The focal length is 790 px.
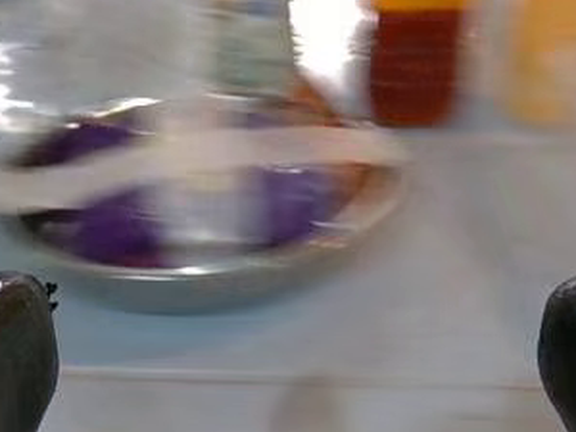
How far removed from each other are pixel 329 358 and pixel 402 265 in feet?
0.19

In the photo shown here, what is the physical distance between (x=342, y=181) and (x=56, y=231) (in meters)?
0.11

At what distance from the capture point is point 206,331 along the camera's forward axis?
0.26m

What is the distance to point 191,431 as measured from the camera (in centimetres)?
22.1

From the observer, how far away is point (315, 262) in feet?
0.88

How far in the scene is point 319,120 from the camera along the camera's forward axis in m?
0.34

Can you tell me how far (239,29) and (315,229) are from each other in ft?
0.50

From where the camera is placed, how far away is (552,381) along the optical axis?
0.10 m

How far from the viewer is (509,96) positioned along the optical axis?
1.339 feet

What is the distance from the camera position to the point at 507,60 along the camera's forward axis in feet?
1.34

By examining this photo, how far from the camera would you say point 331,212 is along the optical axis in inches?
11.26

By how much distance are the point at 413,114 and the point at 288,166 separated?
0.13 metres

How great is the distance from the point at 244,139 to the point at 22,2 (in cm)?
16.4

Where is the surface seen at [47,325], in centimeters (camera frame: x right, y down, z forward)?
(-3.1, 1.4, 9.8)

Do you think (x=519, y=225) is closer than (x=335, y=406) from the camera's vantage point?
No

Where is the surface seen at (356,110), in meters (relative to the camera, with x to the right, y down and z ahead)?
(0.035, -0.054, 0.412)

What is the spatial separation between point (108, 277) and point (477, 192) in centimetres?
16.2

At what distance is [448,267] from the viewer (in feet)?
0.94

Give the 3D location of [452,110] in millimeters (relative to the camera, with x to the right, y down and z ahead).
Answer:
(84, -54, 412)
